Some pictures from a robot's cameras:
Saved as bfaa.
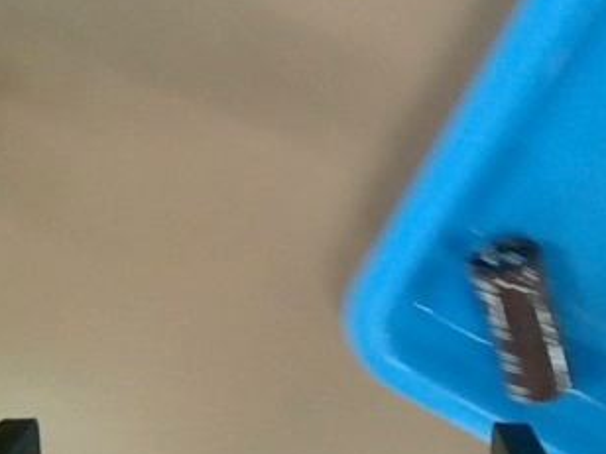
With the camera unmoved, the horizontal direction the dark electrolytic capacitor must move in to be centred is left.
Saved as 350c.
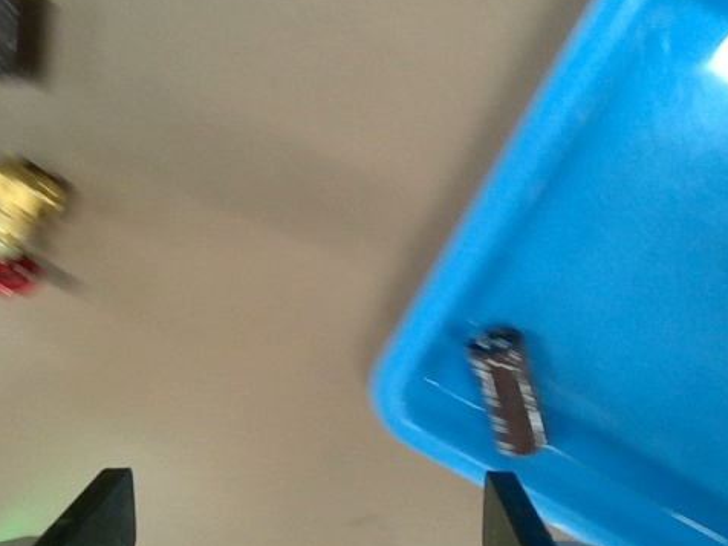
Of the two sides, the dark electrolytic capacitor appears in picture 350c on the right.
